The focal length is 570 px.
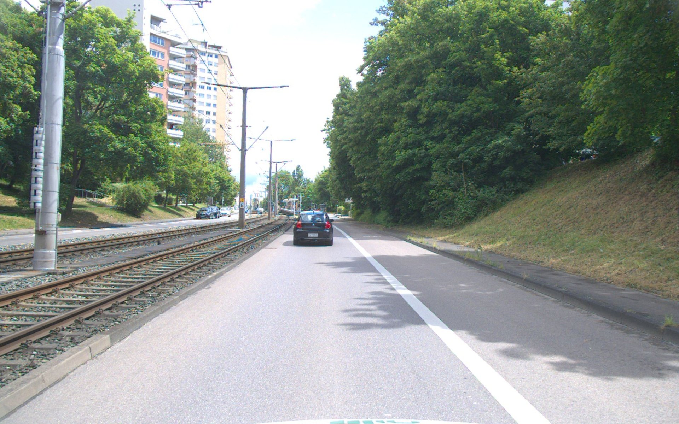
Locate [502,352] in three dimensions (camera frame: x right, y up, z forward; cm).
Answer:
(174, -152, 635)

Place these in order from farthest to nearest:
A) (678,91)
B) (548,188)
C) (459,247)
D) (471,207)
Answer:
(471,207)
(548,188)
(459,247)
(678,91)

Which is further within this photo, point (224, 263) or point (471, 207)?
point (471, 207)

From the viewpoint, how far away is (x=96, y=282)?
37.6 ft

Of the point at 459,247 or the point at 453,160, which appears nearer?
the point at 459,247

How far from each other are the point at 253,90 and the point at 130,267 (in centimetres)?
3042

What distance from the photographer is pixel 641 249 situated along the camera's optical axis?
1331cm

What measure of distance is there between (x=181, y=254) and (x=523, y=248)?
1125 cm

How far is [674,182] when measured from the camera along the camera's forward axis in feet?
56.9

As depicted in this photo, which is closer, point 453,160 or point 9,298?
point 9,298

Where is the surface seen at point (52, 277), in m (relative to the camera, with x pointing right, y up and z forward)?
(-6.02, -1.36, 11.75)

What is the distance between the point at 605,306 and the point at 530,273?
3.86 metres

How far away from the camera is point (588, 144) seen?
2541cm

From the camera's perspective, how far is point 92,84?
37.3 meters

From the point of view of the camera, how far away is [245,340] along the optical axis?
676cm

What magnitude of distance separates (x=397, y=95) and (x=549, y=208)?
18647 millimetres

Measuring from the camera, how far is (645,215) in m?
15.9

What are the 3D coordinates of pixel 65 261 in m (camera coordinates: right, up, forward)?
(-7.39, -1.33, 15.10)

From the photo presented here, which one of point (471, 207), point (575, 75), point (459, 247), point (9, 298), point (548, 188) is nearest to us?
point (9, 298)

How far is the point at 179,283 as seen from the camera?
38.2 ft

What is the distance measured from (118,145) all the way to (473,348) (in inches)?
1394

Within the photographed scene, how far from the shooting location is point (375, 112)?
40.6 meters

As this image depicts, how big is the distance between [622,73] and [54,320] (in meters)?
17.3
